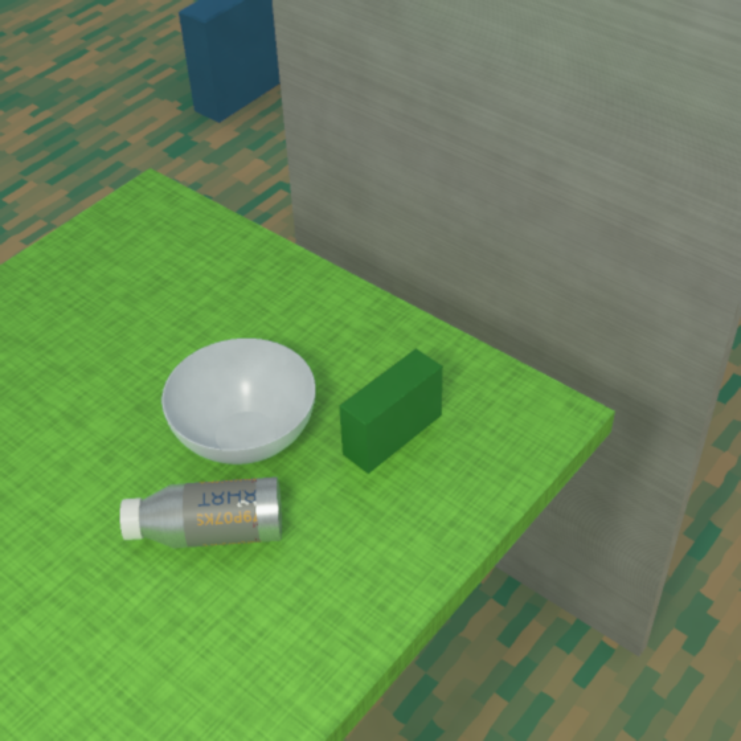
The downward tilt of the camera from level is 46 degrees.
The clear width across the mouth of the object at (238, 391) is 11.7 cm.
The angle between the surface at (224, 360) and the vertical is 23 degrees.
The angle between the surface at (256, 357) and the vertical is 23 degrees.
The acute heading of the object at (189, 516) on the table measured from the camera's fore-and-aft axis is 88 degrees.
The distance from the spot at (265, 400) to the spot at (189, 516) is 15.2 cm.
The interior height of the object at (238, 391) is 5.0 cm.
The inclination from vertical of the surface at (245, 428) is 90 degrees.
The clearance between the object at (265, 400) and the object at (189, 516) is 1.6 cm.
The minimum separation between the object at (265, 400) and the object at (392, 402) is 2.3 cm.
